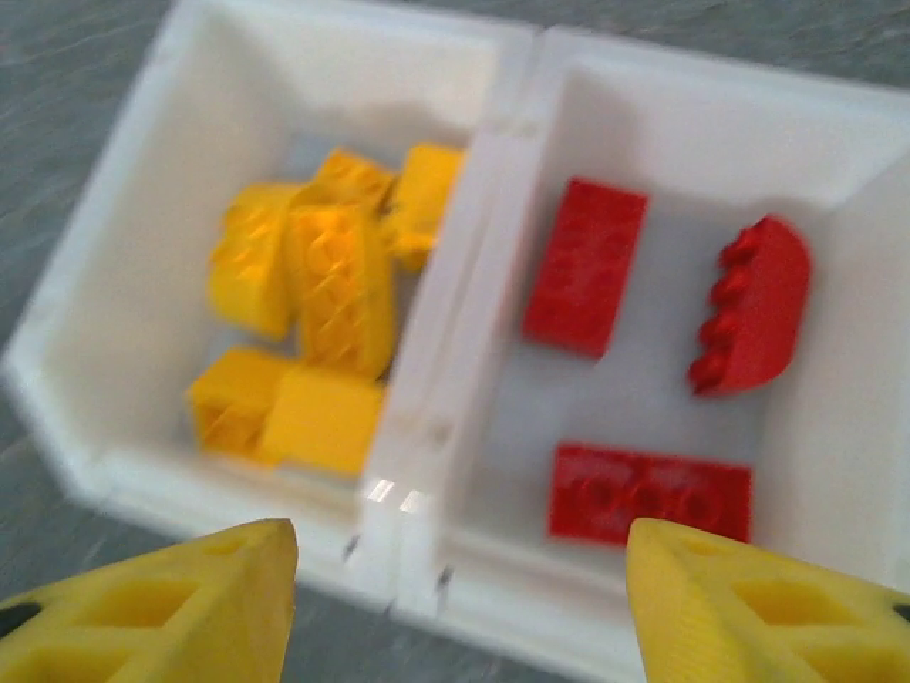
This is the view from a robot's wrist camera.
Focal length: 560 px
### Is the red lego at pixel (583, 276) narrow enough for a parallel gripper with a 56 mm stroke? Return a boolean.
true

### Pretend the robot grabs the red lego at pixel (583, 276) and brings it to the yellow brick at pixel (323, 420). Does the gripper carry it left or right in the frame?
left

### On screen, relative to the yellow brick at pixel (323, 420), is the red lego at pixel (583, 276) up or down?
up

